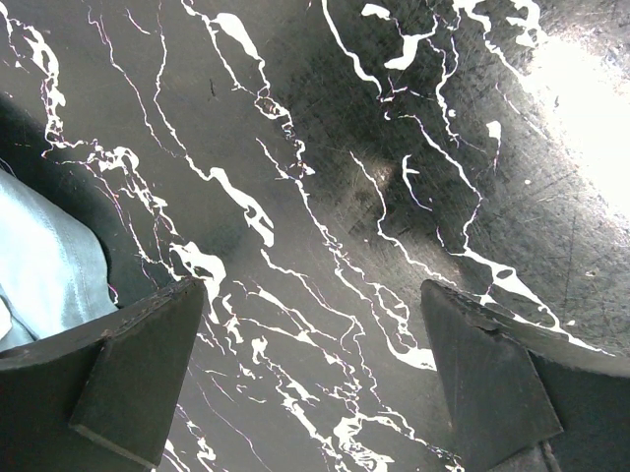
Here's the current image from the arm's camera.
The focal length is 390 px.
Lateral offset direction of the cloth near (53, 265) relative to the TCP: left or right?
left

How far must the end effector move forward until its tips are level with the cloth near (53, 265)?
61 millimetres

